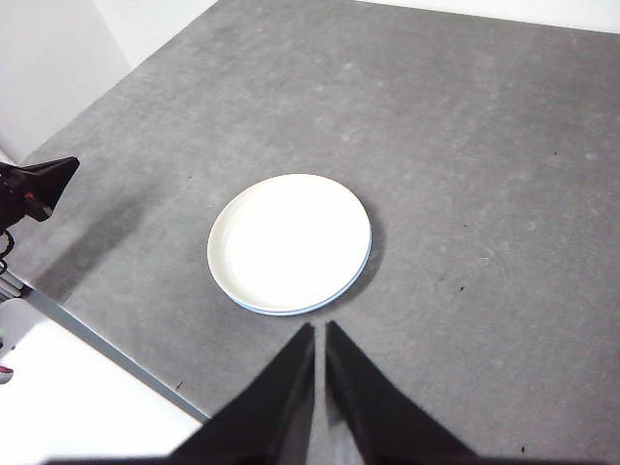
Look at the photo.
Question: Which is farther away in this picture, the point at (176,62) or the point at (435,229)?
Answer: the point at (176,62)

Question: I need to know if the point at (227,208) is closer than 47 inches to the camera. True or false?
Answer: true

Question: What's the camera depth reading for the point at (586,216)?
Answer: 19.9 inches

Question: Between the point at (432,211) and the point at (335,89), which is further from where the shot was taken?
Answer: the point at (335,89)

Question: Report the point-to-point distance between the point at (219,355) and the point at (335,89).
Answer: 18.2 inches

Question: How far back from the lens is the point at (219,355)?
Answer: 19.8 inches

